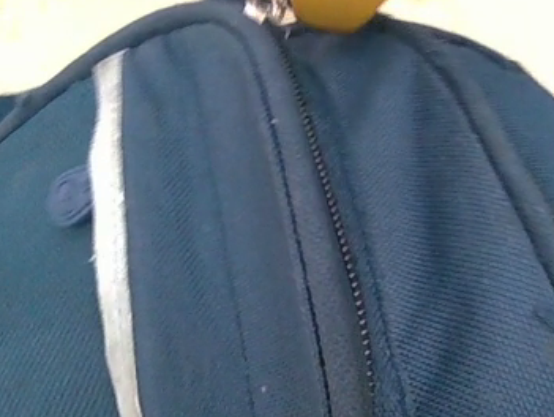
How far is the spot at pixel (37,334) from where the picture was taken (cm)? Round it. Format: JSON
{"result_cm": 16}

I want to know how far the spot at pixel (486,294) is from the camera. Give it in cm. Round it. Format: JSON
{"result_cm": 11}

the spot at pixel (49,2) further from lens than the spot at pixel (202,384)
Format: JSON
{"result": true}

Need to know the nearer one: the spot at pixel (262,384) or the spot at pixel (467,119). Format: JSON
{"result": "spot at pixel (262,384)"}

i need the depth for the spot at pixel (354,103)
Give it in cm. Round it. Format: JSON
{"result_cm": 14}

